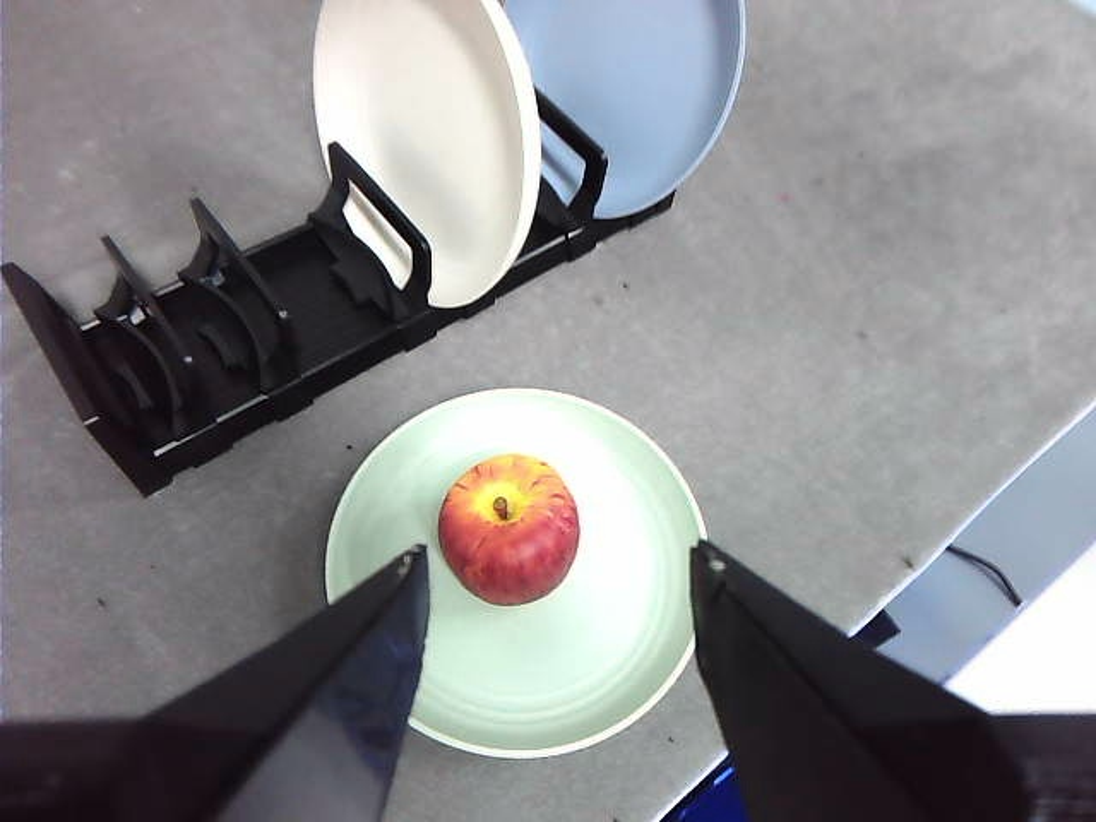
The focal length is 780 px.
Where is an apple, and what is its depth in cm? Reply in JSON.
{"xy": [509, 528], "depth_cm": 36.4}
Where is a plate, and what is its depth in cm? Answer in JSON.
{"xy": [617, 634], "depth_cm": 40.7}
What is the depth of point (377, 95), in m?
0.48
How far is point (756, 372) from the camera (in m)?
0.51
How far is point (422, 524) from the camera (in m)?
0.43
